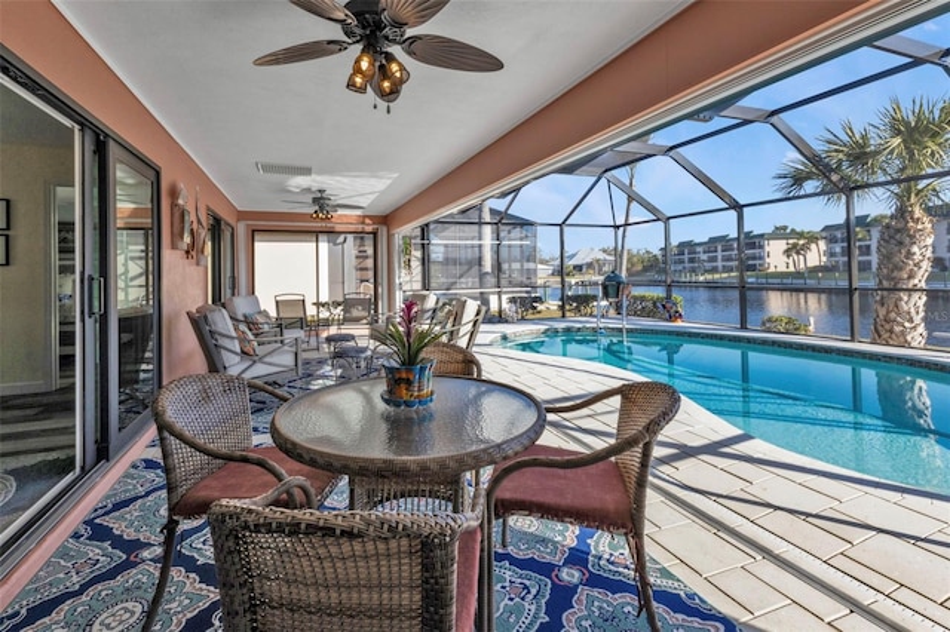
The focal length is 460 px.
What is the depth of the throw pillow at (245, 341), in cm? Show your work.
Edge pixels: (240, 322), (250, 356)
Real span ≈ 34.5 cm
Span in pixels = sqrt((250 - 240)^2 + (356 - 322)^2) = 35 px
Distance = focal length * real span / span in pixels = 460 * 34.5 / 35 = 453.4 cm
